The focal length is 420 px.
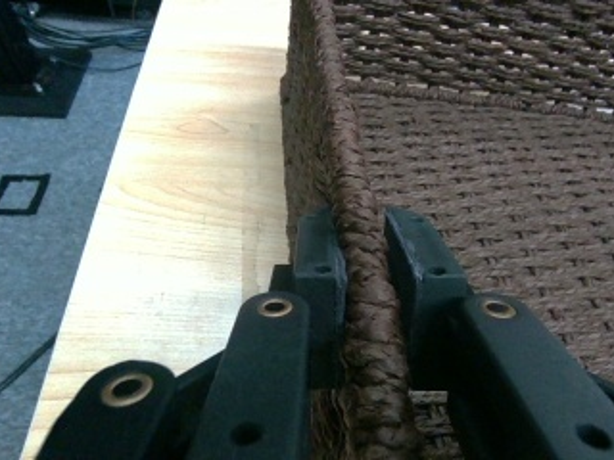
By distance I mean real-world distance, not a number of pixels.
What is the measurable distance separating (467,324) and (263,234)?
0.542ft

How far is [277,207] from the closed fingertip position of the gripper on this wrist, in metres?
0.130

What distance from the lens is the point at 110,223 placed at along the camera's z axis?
0.722ft

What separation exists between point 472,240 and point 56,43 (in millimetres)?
1456

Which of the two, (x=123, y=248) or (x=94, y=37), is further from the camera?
(x=94, y=37)

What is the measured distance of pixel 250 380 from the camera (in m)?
0.058

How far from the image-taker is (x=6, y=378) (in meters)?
0.747

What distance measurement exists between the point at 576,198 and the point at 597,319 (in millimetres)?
84

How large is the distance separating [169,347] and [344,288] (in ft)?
0.419

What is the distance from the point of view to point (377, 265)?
0.088 metres

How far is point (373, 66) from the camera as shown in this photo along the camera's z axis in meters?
0.273

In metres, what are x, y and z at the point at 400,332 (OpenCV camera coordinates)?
(0.018, 0.020, 0.079)

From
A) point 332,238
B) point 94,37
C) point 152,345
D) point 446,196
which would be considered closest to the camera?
point 332,238

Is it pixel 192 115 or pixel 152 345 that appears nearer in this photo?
pixel 152 345

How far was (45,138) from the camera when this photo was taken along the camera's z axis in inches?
42.82

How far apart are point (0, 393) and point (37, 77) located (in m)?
0.873

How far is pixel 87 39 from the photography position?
50.70 inches

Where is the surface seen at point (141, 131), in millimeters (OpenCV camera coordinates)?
(-104, -62, 265)

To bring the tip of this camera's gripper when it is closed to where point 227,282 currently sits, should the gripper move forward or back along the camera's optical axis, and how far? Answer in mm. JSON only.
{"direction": "forward", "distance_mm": 93}

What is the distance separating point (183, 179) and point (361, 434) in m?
0.203

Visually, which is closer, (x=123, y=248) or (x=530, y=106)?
(x=123, y=248)

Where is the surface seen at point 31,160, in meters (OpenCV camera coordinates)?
(-0.675, -0.172, 1.042)

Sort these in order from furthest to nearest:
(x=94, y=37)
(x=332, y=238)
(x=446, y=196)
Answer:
(x=94, y=37) > (x=446, y=196) > (x=332, y=238)

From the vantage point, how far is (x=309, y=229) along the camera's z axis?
0.097m

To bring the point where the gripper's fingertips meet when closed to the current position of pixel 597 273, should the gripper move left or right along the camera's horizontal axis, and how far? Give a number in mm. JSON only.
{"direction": "right", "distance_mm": 145}

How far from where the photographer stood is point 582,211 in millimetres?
246

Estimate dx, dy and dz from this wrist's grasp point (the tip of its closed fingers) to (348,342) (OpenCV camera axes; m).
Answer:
(-0.006, 0.014, -0.034)
